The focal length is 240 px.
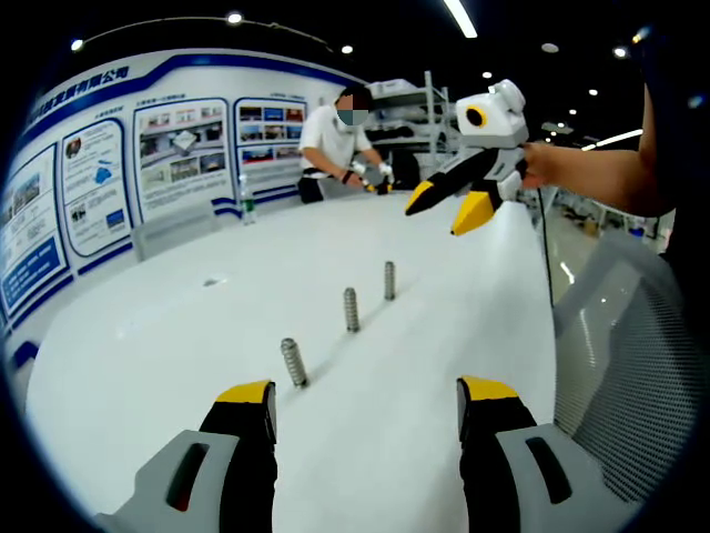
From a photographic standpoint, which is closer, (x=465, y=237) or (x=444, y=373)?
(x=444, y=373)

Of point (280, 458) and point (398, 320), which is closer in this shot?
point (280, 458)

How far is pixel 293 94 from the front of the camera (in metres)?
1.951

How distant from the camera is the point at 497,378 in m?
0.193

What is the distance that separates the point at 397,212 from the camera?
916 mm

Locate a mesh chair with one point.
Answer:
(621, 354)

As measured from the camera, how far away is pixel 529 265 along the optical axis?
0.421 m

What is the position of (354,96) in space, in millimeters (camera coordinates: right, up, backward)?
(-41, 1037, -1100)

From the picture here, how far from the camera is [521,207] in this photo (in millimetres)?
1140

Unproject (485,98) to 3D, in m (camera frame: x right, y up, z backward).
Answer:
(0.128, 0.181, -0.168)

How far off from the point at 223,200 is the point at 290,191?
0.754 metres

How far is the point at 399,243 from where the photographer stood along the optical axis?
572 mm

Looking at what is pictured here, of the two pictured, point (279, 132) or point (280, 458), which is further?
point (279, 132)

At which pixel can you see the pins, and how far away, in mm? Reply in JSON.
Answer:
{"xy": [293, 362], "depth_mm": 191}

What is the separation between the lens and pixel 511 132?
0.568 feet

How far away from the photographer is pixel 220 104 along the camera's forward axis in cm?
141.6

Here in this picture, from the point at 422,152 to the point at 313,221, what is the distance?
6.840 ft

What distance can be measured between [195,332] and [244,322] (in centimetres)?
8.4

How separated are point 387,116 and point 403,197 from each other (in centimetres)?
162.1
